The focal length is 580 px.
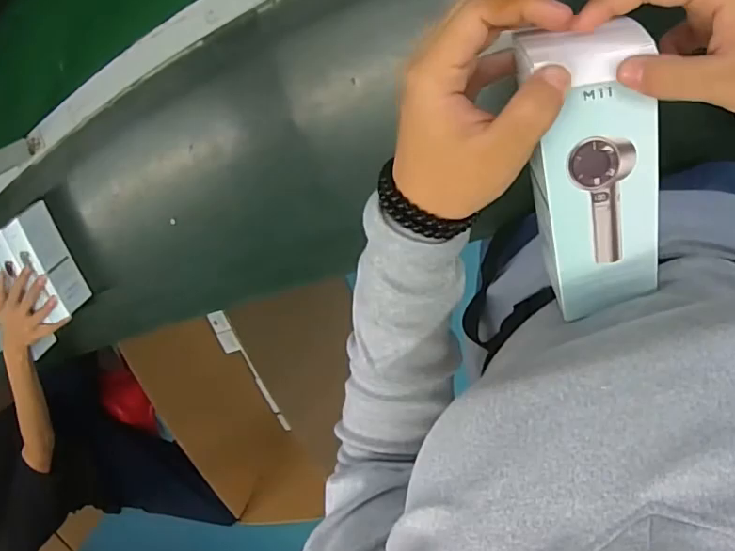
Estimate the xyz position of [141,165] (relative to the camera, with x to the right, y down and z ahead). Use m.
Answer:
(-0.291, -0.132, 0.682)

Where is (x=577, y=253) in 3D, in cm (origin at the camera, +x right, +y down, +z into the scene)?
(11.3, -1.2, 29.9)

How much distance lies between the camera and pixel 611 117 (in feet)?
0.822

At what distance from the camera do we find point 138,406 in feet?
4.736

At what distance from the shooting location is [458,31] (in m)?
0.227

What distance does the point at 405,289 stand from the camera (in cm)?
30.3

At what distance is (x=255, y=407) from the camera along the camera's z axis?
1543 mm

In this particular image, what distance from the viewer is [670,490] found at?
164 mm

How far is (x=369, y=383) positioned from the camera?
344 millimetres

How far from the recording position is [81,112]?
2.215 ft

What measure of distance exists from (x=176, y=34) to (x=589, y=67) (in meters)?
0.495

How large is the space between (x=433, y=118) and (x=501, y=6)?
5.6 centimetres

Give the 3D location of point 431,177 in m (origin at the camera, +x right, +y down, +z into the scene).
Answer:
(0.029, -0.045, 0.265)

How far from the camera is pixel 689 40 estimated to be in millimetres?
252

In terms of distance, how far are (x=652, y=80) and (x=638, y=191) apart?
75 millimetres

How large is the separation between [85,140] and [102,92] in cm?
7.8
